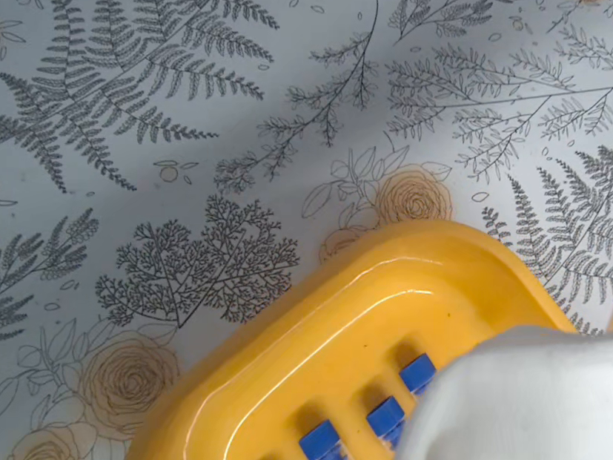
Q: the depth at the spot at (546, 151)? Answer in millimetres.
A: 252 millimetres
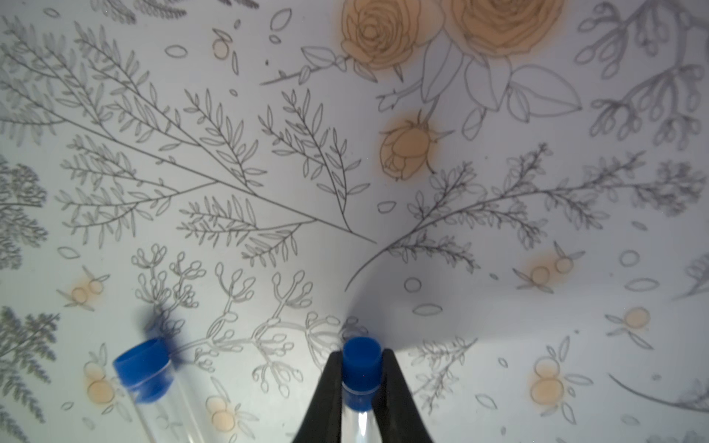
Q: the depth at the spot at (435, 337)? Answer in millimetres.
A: 99 millimetres
